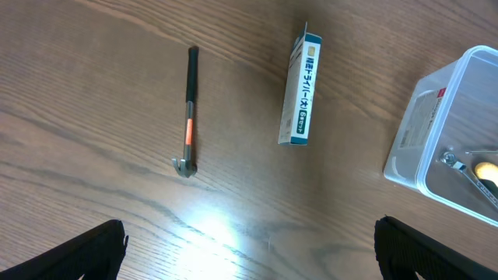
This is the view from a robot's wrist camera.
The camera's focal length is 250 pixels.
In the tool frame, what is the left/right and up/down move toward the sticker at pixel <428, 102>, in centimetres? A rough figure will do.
Move 23 cm right and 3 cm down.
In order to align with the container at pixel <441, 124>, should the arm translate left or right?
Right for the container at pixel <441, 124>.
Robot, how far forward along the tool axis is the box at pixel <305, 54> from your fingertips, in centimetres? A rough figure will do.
Around 24 cm forward.
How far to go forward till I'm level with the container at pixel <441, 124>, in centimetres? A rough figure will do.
Still 19 cm.
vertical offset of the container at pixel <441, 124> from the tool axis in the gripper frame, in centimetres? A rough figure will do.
The gripper should go 4 cm down.
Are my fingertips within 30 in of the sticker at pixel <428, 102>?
yes
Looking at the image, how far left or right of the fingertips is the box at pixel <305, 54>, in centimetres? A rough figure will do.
It comes to 6 cm right.
